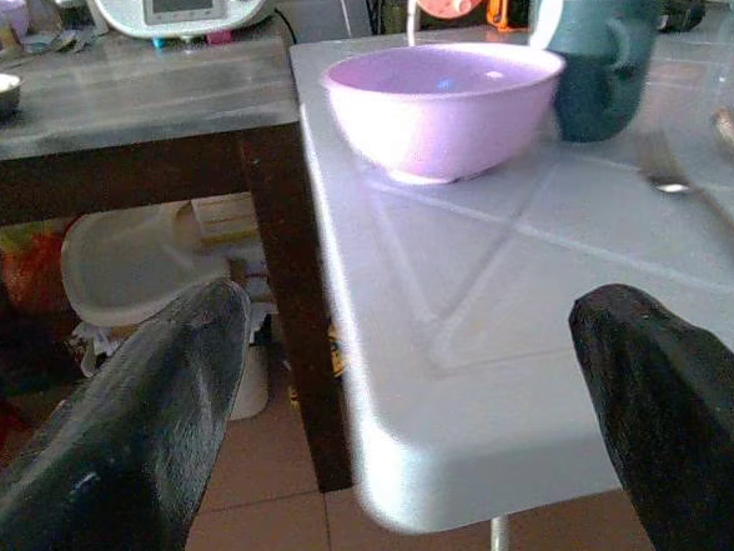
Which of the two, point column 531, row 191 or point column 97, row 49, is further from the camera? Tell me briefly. Point column 97, row 49 is further away.
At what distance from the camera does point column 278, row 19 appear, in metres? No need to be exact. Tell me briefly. Close to 0.91 meters.
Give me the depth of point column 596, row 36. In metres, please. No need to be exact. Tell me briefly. The camera is 0.30 meters from point column 596, row 36.
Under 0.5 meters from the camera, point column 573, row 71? Yes.
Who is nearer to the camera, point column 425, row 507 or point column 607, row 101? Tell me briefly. The nearer one is point column 425, row 507.
